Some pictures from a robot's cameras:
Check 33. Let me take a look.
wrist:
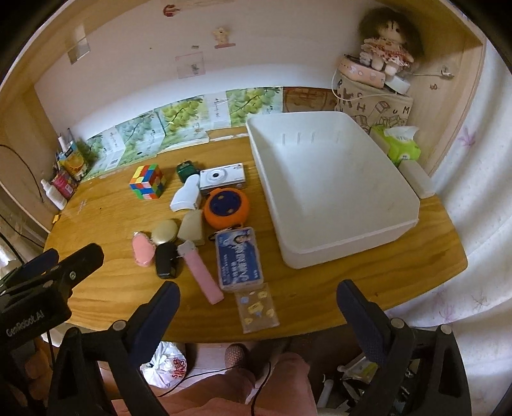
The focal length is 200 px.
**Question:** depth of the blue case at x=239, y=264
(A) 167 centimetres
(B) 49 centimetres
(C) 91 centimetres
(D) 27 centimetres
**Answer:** D

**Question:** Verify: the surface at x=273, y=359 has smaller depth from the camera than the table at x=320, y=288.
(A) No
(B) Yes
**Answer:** A

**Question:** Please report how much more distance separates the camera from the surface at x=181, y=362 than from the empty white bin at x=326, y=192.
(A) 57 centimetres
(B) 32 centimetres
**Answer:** B

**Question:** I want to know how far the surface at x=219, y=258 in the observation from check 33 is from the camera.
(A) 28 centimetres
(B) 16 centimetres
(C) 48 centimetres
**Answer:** A

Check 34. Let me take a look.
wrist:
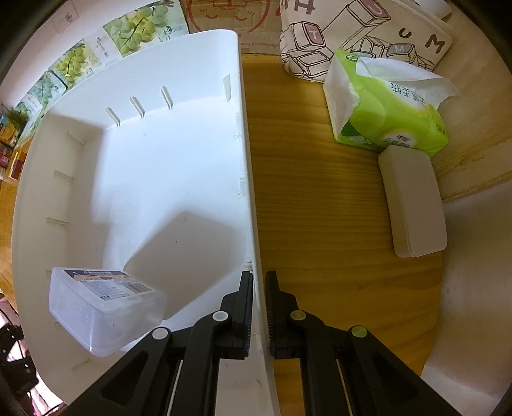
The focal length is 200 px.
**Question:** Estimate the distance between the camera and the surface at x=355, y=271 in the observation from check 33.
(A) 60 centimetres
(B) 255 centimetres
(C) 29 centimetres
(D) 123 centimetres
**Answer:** C

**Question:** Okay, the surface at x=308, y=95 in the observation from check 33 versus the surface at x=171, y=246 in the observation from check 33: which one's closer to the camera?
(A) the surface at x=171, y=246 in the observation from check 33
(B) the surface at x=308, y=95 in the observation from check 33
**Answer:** A

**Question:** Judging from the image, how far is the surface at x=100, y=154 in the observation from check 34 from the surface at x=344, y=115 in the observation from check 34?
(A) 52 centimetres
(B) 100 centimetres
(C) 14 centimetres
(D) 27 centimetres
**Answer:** D

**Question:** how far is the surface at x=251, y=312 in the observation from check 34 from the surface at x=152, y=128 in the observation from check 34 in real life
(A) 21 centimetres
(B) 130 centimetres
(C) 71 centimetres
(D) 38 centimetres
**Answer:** A

